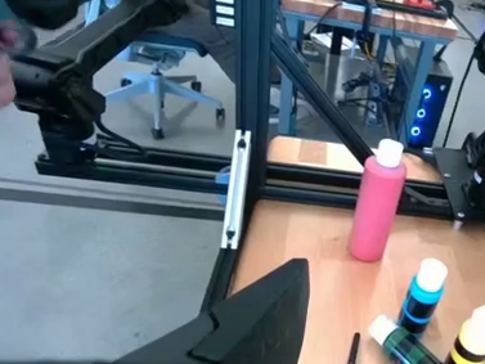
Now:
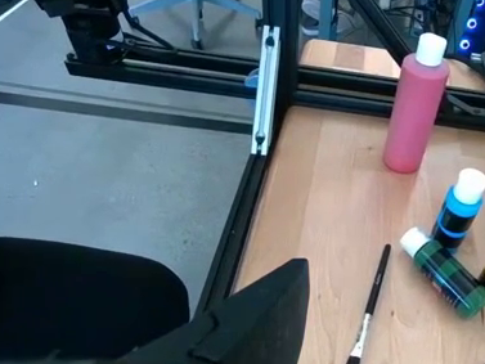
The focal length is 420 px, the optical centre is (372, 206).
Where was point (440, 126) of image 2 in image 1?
[399, 215]
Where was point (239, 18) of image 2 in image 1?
[200, 108]
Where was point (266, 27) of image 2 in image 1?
[239, 131]
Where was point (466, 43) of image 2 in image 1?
[416, 129]
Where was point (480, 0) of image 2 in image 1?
[427, 93]
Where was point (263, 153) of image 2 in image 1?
[233, 247]
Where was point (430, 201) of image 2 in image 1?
[394, 288]
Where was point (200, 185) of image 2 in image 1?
[155, 273]
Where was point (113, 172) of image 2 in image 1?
[61, 263]
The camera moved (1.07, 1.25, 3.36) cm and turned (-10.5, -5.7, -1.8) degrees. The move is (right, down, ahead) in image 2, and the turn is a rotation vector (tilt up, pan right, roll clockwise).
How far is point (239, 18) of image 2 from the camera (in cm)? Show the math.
In image 1: (200, 108)
Lens distortion: small
Corrected for the turn = (200, 108) rotated by (10.5, 5.7, 1.8) degrees = (243, 22)
Disparity in x = 243 - 239 = 4 px, too small to triangulate
Depth ≈ 240.6 cm
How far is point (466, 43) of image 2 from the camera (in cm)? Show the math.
In image 1: (416, 129)
Lens distortion: small
Corrected for the turn = (416, 129) rotated by (10.5, 5.7, 1.8) degrees = (466, 46)
Disparity in y = 46 - 43 = 3 px, too small to triangulate
Depth ≈ 219.2 cm
